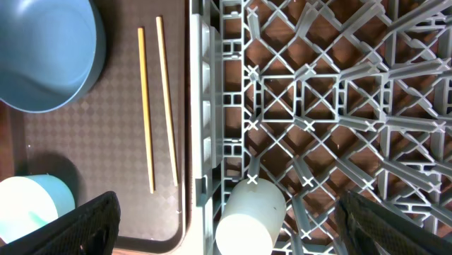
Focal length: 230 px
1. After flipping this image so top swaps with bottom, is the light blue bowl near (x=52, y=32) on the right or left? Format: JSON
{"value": "left"}
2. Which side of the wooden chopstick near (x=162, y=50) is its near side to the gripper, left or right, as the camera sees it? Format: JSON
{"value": "right"}
